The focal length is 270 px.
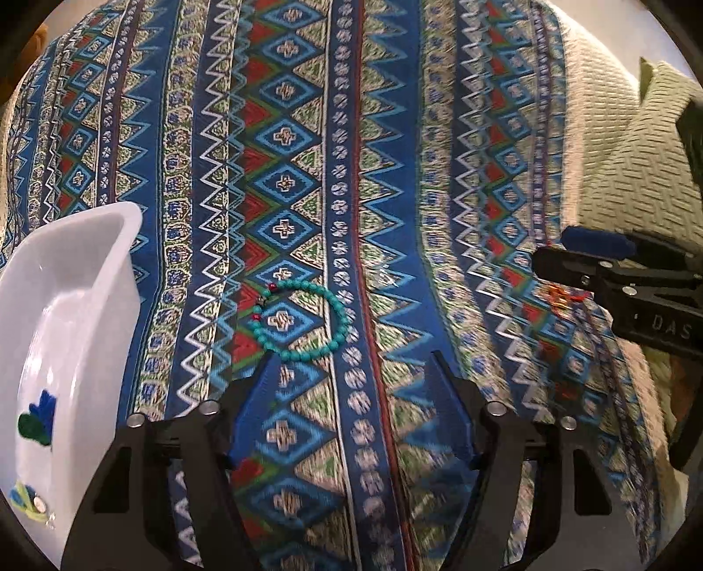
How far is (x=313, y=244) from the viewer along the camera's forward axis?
0.198 metres

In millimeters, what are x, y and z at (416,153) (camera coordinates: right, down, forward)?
(53, -107, 196)

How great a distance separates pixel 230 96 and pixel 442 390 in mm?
224

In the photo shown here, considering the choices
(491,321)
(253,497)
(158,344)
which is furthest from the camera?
(491,321)

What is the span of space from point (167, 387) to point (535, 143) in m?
0.370

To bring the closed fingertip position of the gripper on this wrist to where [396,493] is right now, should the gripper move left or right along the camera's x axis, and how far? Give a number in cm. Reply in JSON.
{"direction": "right", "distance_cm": 2.3}

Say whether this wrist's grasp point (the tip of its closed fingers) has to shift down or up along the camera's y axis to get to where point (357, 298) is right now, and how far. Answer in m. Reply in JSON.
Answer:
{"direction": "up", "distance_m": 0.027}

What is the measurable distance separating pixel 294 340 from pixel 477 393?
4.25 inches

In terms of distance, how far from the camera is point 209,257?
0.602 feet

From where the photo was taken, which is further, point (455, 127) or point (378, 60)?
point (455, 127)

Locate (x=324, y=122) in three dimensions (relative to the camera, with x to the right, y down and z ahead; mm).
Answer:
(-20, -122, 175)

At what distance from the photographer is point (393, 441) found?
0.122 metres

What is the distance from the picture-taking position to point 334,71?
0.509 feet

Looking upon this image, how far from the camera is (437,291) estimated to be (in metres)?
0.186

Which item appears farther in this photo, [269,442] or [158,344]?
[158,344]

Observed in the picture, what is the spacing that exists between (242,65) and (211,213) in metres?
0.119

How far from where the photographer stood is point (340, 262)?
197mm

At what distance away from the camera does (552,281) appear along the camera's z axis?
0.117 metres

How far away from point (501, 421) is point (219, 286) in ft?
0.600

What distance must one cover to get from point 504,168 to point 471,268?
0.108 meters

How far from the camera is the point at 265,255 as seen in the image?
19.2 cm

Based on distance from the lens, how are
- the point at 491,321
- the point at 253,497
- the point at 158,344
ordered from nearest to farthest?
1. the point at 253,497
2. the point at 158,344
3. the point at 491,321

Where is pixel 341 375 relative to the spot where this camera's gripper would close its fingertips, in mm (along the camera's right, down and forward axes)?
(-5, 14, 14)

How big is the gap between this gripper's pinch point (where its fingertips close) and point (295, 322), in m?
0.050

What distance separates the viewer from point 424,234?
0.213 metres

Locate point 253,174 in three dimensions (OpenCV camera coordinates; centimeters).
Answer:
(-7.1, -8.2, 17.7)

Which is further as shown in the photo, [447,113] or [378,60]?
[447,113]
